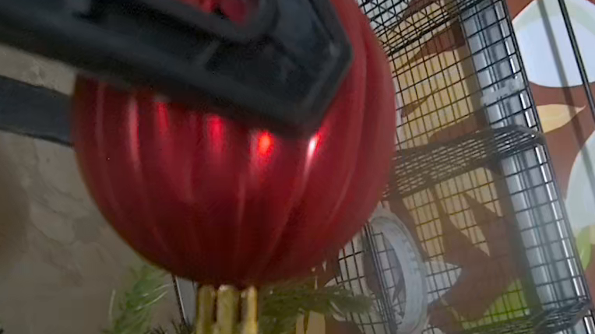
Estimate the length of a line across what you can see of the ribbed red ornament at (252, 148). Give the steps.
Real size ≈ 5.1 cm
Edges: (104, 213), (393, 88)
Size in pixels = √((393 - 104)² + (213 - 88)²) = 315 px
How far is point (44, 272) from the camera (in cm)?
45.6
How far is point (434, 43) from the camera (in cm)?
44.6
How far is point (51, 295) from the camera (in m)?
0.455
